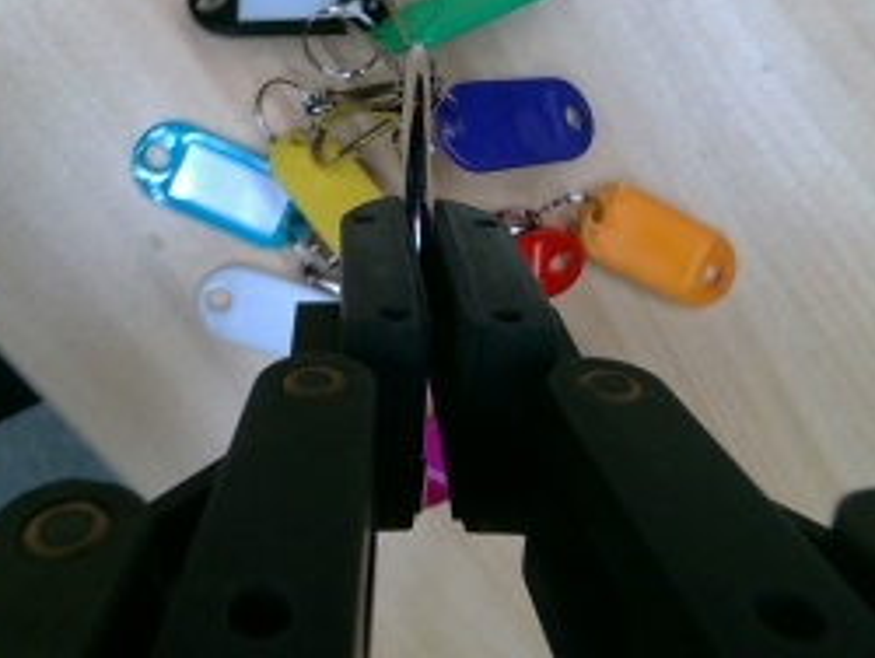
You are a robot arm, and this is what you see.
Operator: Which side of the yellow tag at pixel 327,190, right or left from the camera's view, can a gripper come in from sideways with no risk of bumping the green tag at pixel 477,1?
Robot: left
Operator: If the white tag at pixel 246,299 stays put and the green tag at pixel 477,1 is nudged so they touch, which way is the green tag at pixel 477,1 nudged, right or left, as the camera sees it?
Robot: left
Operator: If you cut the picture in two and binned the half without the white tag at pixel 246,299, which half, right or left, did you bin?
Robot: right
